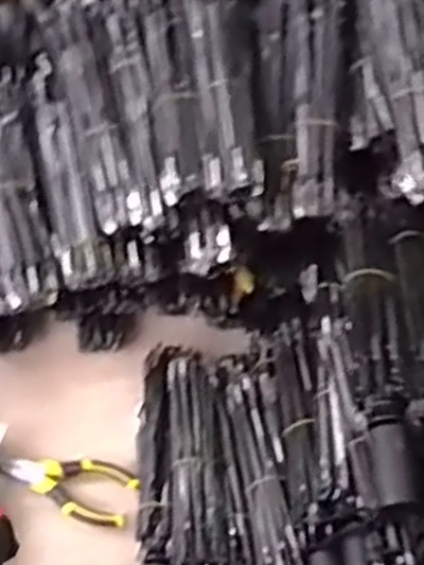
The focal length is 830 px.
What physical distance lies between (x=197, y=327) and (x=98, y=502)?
0.198 m

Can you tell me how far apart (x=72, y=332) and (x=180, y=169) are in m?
0.233

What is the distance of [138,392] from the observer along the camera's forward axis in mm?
824

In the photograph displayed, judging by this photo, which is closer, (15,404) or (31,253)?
(31,253)

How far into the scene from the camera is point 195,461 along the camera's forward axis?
70.7 cm

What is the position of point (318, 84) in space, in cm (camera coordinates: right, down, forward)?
(8.7, -15.9, 71.2)

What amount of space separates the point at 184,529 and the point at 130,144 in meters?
0.328

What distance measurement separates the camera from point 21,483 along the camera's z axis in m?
0.773

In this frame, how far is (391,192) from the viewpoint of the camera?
2.389 ft

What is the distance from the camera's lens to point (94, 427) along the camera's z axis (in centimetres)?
82.3

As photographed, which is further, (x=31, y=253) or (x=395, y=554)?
(x=31, y=253)

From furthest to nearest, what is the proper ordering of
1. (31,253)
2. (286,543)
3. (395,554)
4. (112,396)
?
1. (112,396)
2. (31,253)
3. (286,543)
4. (395,554)

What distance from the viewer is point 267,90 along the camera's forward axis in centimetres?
74.7

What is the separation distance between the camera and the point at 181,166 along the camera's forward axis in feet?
2.269

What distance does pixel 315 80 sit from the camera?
71.4 cm

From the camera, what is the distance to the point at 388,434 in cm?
58.0

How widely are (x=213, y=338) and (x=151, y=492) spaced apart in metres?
0.173

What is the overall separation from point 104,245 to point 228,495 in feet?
0.785

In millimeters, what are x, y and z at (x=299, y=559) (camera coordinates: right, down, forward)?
(71, 222, 643)

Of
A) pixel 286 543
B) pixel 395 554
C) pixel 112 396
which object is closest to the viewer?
pixel 395 554

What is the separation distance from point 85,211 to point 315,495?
0.308 meters

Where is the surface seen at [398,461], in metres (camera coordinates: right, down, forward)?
(0.129, 0.124, 0.563)

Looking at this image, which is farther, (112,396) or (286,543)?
(112,396)
